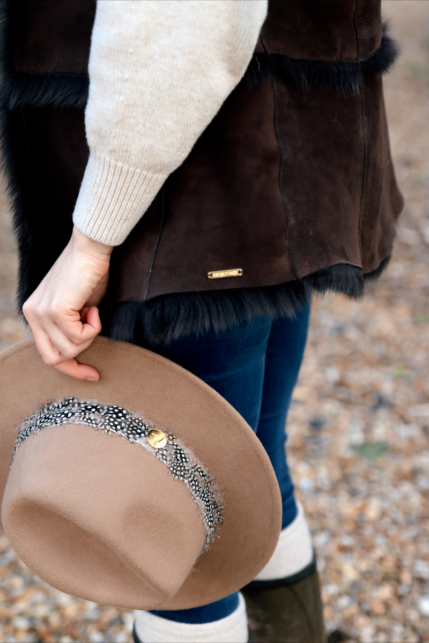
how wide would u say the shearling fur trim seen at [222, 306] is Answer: 1.8 inches.
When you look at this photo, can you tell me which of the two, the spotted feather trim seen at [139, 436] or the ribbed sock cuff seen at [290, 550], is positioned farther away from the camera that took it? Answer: The ribbed sock cuff.
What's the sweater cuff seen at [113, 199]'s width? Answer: 3.0 inches.
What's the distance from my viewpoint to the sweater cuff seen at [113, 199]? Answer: 35.2 inches.
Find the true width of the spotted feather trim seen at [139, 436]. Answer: 1.2 inches.
